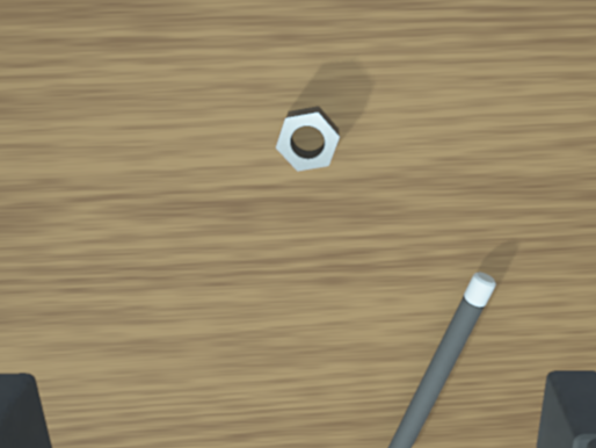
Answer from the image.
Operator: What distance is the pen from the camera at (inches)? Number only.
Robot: 10.3
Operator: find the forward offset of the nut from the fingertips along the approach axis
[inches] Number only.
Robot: 5.1
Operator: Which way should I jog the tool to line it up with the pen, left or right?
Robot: right
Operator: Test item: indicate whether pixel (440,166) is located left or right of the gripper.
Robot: right
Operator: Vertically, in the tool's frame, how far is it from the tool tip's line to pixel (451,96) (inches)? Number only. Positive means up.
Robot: +0.8
